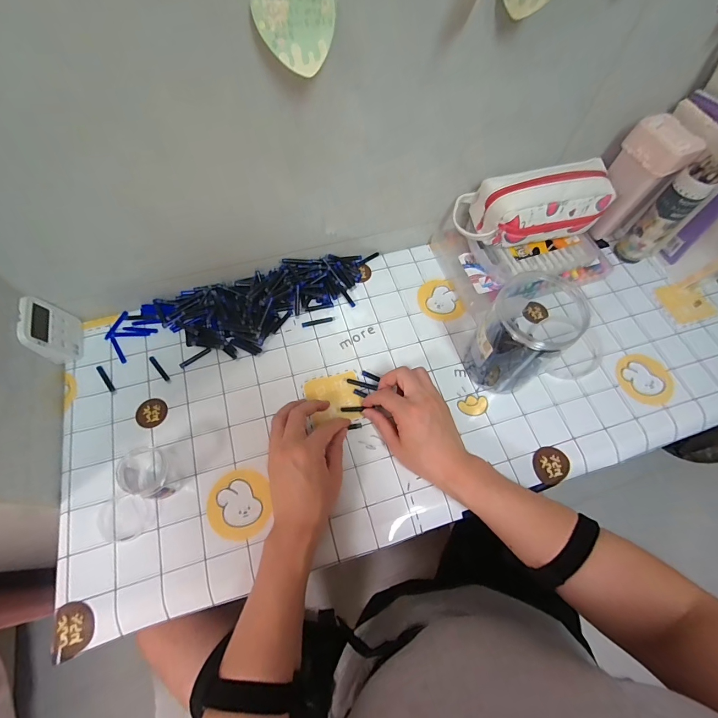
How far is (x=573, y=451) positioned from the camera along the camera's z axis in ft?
1.640

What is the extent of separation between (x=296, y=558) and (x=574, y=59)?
2.144 ft

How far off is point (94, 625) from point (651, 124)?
928mm

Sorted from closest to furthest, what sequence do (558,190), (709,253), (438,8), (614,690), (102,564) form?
(614,690)
(438,8)
(102,564)
(558,190)
(709,253)

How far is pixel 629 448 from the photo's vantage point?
509 mm

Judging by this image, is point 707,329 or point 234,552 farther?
point 707,329

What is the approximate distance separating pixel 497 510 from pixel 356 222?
442mm

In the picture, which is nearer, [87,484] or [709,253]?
[87,484]

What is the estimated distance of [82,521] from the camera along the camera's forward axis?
1.408 feet

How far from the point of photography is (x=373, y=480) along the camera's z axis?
46.6 cm

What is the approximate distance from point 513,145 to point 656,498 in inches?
55.43

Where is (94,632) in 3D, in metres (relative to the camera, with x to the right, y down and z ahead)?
(-0.277, 0.287, 0.390)

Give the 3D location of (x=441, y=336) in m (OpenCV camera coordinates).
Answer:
(0.127, -0.035, 0.562)

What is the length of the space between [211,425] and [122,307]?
0.817 feet

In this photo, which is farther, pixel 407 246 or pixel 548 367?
pixel 407 246

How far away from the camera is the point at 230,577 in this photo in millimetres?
416

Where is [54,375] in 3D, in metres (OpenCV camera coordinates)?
(-0.412, 0.022, 0.501)

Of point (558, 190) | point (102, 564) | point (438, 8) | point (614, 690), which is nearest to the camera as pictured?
point (614, 690)

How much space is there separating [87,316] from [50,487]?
0.803 ft

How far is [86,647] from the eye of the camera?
1.261ft

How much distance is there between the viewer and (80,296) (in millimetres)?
528

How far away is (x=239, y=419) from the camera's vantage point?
0.492 metres

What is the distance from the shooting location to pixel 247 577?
413 mm
